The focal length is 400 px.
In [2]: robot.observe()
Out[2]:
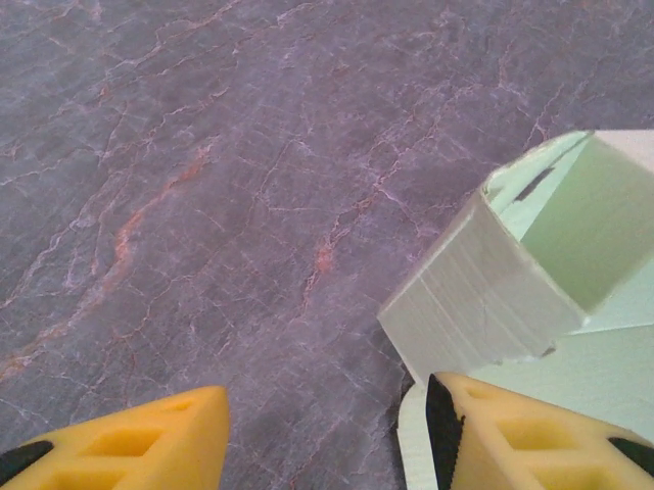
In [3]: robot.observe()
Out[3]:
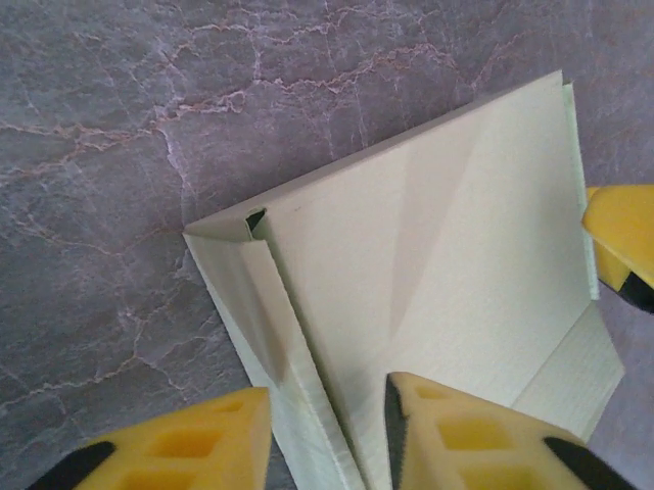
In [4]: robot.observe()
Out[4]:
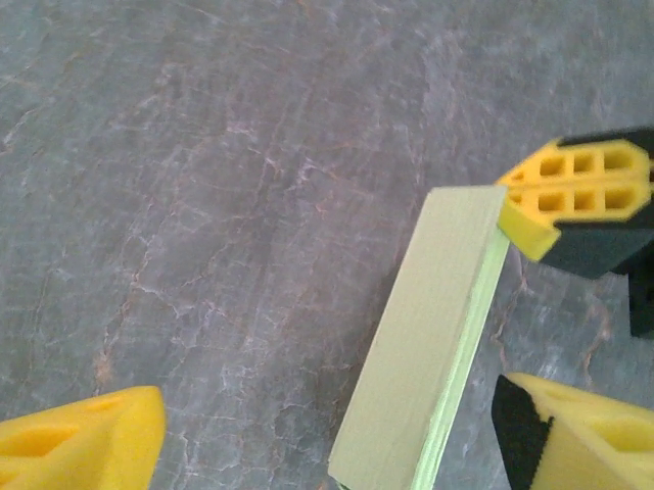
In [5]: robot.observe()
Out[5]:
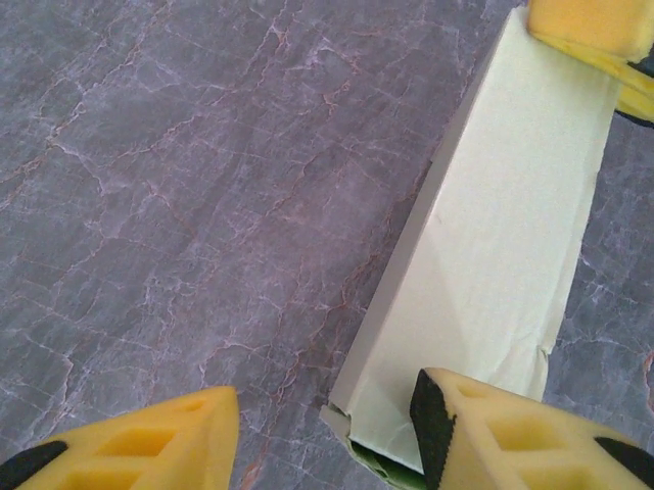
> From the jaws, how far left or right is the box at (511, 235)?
0.051 metres to the right
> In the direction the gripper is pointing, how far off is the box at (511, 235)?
0.033 metres
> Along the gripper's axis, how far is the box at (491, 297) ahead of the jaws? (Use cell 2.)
0.031 metres
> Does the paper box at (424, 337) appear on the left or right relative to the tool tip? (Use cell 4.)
right
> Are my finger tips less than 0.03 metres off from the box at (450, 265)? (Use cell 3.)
no
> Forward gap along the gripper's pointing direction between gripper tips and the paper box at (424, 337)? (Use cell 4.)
0.072 metres
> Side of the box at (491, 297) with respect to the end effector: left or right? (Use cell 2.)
right
